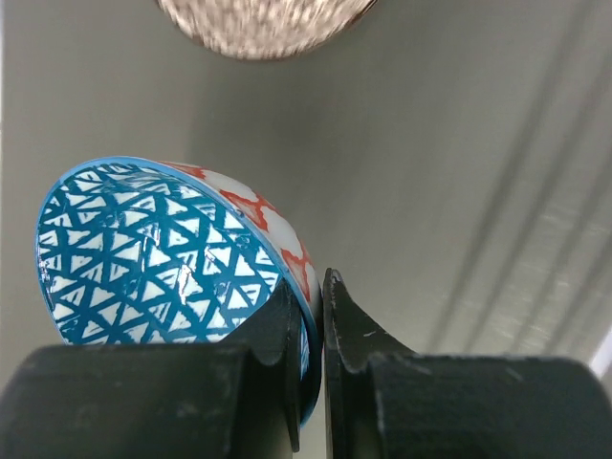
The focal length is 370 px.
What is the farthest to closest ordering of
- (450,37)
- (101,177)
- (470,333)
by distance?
(470,333) > (450,37) > (101,177)

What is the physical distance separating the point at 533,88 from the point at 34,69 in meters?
0.294

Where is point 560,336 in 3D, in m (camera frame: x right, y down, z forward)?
(0.129, 0.054, 0.190)

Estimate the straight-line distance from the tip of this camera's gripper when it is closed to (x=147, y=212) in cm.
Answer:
7.5

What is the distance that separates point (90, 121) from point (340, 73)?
0.546ft

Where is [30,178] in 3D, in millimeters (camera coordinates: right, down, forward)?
(-203, -38, 267)

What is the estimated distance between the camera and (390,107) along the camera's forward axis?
186 mm

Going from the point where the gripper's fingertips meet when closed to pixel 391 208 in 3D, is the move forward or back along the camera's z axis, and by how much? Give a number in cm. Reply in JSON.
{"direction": "forward", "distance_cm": 5.0}

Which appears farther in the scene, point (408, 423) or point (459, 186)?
point (459, 186)

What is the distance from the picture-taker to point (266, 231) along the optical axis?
10.8 cm

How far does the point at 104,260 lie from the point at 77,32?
159 mm

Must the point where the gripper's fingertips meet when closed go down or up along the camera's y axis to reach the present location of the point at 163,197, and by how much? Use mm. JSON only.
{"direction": "up", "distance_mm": 33}

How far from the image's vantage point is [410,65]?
0.587ft

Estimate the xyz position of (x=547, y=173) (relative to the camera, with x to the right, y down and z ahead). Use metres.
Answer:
(0.111, -0.027, 0.174)

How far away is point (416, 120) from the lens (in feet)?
0.605

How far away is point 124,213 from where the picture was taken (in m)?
0.153

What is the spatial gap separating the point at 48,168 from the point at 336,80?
8.34 inches

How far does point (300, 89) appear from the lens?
0.197 m

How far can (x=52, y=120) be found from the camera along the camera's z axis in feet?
0.815

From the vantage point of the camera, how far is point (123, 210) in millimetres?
151

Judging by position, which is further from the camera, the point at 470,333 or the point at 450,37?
the point at 470,333

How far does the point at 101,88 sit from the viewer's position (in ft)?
0.758

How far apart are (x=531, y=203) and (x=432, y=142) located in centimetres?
5.6

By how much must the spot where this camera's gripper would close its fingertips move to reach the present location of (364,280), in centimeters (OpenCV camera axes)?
(3.0, 1.0, 6.4)

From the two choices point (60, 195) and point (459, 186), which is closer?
point (60, 195)

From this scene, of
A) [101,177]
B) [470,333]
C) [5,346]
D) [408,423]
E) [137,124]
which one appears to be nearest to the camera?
[408,423]
